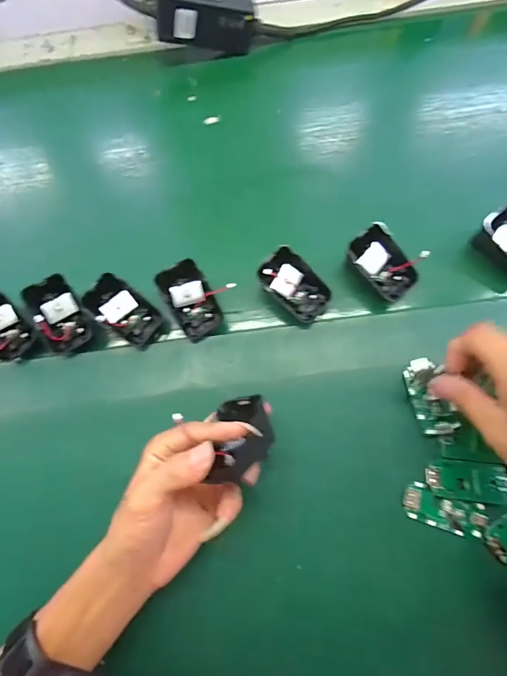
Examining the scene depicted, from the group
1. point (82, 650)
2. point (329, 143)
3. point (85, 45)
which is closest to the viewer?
point (82, 650)

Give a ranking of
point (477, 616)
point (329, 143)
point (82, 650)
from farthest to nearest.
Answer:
point (329, 143) > point (477, 616) > point (82, 650)

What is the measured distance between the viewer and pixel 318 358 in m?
0.375

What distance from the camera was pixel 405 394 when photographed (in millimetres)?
349

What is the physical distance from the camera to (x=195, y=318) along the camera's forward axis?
1.248 feet

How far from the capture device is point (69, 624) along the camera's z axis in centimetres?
26.3

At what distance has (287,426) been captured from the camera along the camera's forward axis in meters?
0.366

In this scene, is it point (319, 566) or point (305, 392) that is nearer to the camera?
point (319, 566)

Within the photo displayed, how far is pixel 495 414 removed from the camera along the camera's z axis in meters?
0.268

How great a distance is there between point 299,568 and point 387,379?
174 mm

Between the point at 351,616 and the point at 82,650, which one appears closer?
the point at 82,650

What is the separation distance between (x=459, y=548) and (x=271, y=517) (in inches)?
5.94

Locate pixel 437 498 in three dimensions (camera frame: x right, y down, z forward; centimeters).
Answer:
(15.1, 13.1, 32.6)

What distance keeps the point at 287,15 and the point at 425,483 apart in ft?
1.995

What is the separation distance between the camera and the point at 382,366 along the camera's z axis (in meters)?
0.362

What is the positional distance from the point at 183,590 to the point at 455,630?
8.01 inches

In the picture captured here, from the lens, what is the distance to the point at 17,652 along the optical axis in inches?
10.24

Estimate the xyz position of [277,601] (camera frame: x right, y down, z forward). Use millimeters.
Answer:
(19, 207, 314)

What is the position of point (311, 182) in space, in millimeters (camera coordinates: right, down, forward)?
(100, -267, 677)

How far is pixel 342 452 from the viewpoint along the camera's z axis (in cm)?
35.2

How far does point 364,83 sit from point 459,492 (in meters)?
0.568

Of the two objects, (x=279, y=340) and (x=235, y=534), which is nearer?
(x=235, y=534)

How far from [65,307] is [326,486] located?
0.293 m
